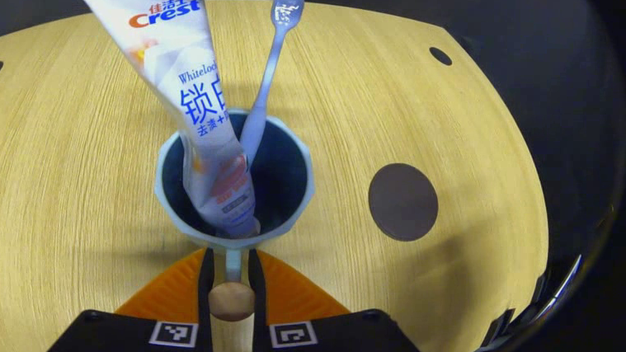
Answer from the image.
Depth of the toothpaste at (189,93) from the viewer, in centimetres? Digits only.
7.9
How far away from the viewer does the bench at (32,184) sit, in centimetres? Digits only.
14.5
For this image, determine the depth of the coaster at (402,201). (in centimetres) Digits only.
26.8
Check if the surface at (117,170) is closer to camera than the surface at (405,92). Yes or no?
yes
Which lies at the greater depth: the surface at (181,234) or the surface at (232,153)?
surface at (181,234)
Find the difference in distance from the camera, the surface at (58,227) versus the surface at (165,81). (in centimetres) Digits only.
7.5
In the actual world, the toothpaste at (189,93) is how far from the coaster at (402,201), in centimetres? Digits only.
24.3
How far is the surface at (447,102) from me, looking through this camera, in centimetres? Digits only.
37.8
